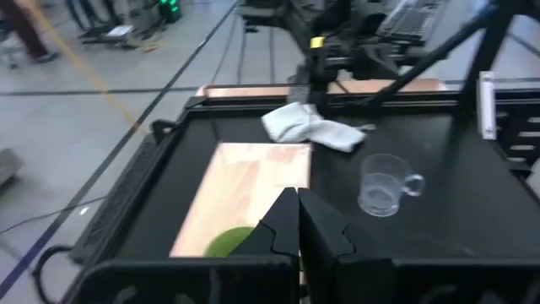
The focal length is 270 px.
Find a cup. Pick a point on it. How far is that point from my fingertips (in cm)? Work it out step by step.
Where the fingertips would meet: pixel (297, 203), depth ~ 11.0 cm
Cup: pixel (386, 176), depth ~ 46.4 cm
Ahead = object depth - fingertip depth = 46.4 - 11.0 = 35.4 cm
Right of the fingertips ~ 18.5 cm
Down from the fingertips ~ 1.6 cm
Distance = sqrt(ahead**2 + right**2 + down**2) = sqrt(35.4**2 + 18.5**2 + 1.6**2) = 40.0 cm
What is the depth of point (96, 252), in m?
0.464
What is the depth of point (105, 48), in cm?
406.8
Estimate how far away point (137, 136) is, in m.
2.333
